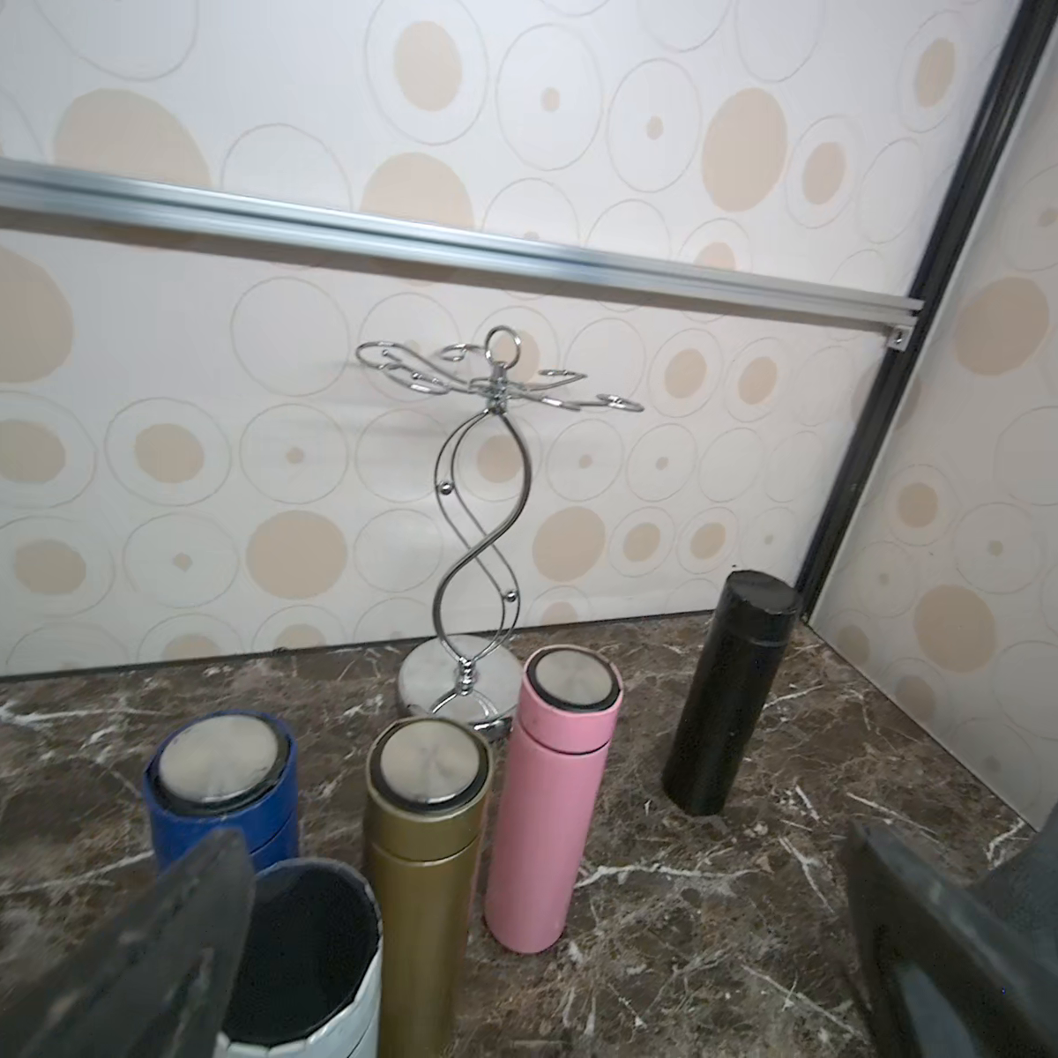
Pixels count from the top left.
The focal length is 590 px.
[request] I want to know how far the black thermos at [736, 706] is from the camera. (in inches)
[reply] About 20.1in from the camera.
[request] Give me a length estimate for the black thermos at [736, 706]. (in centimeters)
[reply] About 23.0cm, I think.
